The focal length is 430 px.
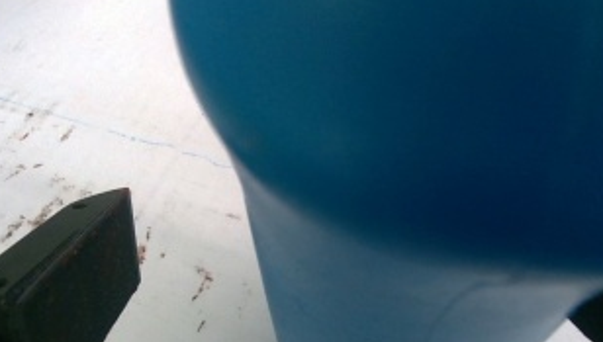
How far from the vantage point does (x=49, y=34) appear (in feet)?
0.96

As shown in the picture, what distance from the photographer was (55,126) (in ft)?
0.79

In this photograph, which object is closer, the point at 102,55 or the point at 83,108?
the point at 83,108

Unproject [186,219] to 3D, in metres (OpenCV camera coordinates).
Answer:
(-0.054, 0.023, 0.201)

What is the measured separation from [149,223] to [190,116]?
0.07m

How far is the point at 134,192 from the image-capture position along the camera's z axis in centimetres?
21.2

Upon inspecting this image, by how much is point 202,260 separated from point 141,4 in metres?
0.21

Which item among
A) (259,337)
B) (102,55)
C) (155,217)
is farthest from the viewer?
(102,55)

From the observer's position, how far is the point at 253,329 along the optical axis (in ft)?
0.56

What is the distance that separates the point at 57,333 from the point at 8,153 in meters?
0.21

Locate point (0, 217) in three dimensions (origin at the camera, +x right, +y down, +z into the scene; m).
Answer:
(-0.148, 0.023, 0.205)

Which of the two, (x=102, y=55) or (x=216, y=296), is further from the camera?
(x=102, y=55)

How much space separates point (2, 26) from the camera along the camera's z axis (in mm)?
300

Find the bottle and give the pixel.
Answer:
(429, 139)

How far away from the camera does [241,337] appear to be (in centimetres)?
16.8

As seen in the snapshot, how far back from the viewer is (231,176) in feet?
0.71

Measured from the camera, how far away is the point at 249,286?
0.18 meters

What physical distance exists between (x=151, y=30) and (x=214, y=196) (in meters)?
0.15
